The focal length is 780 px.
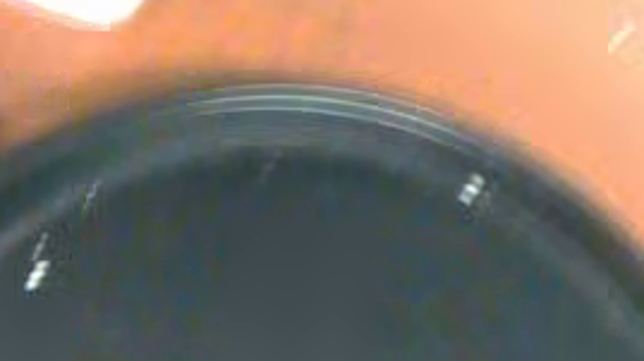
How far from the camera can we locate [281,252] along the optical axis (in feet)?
0.95

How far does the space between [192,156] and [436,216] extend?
104mm

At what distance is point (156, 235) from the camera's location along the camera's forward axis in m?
0.28

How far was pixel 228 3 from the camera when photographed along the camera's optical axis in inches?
13.62

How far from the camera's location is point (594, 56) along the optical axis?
0.43 metres

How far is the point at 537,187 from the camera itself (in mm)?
353

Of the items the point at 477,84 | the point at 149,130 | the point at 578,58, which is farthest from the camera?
the point at 578,58

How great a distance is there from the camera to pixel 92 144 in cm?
26.7

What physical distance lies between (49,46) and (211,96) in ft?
0.21

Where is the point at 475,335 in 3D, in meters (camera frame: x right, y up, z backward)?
(0.061, -0.062, -0.305)

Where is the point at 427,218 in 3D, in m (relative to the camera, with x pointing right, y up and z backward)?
(0.045, -0.016, -0.324)

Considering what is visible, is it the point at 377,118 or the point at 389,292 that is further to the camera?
the point at 377,118

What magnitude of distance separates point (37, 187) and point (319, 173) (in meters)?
0.11

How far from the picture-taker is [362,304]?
0.29 m

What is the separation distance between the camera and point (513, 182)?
34.9cm

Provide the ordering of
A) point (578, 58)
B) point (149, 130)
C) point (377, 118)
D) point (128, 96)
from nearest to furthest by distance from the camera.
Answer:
point (149, 130)
point (128, 96)
point (377, 118)
point (578, 58)

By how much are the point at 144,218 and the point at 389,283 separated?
0.312 ft

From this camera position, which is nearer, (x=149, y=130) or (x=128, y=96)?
(x=149, y=130)

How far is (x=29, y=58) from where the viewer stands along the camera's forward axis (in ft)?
0.97

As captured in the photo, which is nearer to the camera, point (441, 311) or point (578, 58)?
point (441, 311)

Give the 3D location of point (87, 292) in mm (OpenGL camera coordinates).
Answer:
(-76, -37, -258)

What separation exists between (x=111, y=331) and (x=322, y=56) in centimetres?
15.8

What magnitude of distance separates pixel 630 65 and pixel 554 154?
0.10m
